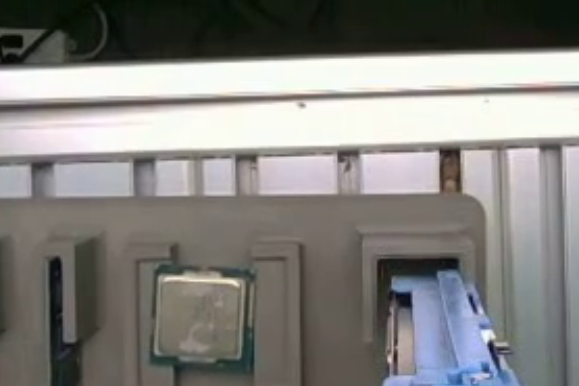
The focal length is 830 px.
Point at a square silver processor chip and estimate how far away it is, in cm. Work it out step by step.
Position in the image: (200, 305)
Endpoints: (200, 270), (200, 362)
Size in pixels = 362 − 270 = 92 px
Real size ≈ 3.4 cm
Depth = focal length × real size ÷ size in pixels = 830 × 3.4 ÷ 92 = 30.7 cm
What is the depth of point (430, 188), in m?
0.323
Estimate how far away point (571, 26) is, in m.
1.167
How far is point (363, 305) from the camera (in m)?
0.299
